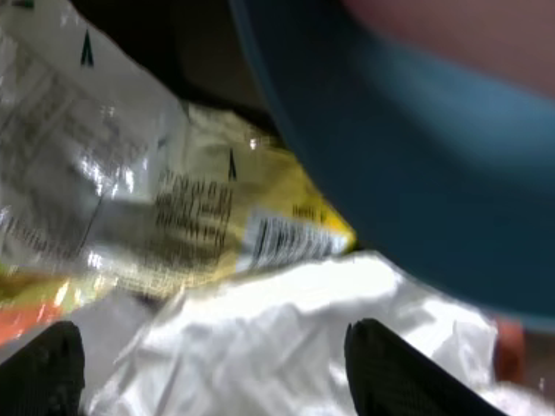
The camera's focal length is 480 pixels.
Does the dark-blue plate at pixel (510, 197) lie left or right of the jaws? Right.
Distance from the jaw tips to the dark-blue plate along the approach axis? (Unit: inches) 1.9 inches.
